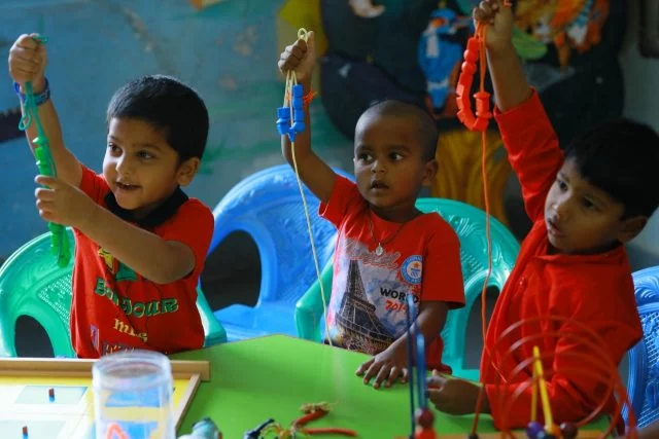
the young boy in red t-shirt at pixel <381, 233> camera depth: 247 centimetres
the point at <5, 19> camera depth: 373 centimetres
the necklace at pixel <384, 242> camera depth: 246 centimetres
the plastic toy piece at pixel <466, 86> camera depth: 220 centimetres
